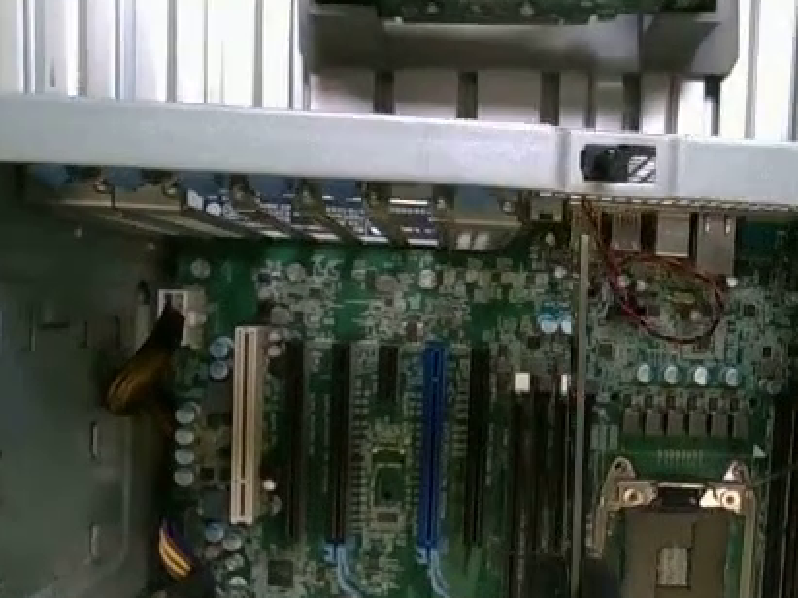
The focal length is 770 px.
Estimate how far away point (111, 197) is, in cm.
23.1
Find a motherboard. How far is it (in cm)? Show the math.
Location: (377, 414)
Edge pixels: (171, 474), (770, 443)
Size in pixels = sqrt((770 - 171)^2 + (474 - 443)^2) = 600 px
True size: about 27.6 cm
Depth = focal length * true size / size in pixels = 770 * 27.6 / 600 = 35.4 cm
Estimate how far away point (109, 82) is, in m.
0.348
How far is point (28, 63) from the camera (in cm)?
34.4
